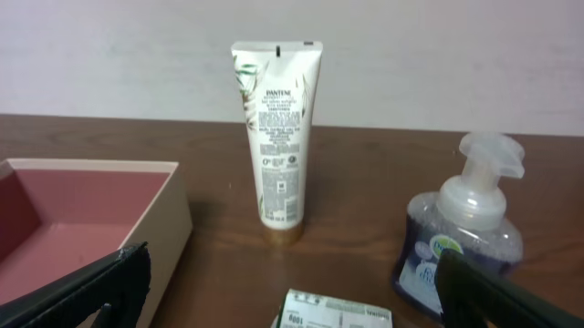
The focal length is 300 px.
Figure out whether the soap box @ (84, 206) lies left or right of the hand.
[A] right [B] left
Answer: [B]
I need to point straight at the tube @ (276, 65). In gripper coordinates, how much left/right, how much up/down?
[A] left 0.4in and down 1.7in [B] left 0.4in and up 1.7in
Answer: [B]
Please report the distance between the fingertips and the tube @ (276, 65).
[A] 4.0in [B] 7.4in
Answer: [B]
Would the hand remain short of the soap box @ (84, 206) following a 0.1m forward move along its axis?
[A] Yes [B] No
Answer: [A]
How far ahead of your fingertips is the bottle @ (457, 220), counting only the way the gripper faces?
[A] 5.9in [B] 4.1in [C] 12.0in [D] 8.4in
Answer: [B]
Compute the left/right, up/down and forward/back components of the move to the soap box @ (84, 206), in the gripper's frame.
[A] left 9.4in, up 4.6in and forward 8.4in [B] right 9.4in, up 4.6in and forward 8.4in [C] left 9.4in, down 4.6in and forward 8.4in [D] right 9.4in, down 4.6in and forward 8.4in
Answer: [C]
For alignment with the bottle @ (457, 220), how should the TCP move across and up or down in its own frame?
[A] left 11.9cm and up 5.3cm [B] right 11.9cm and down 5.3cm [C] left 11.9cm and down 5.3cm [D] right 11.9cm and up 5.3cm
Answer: [B]
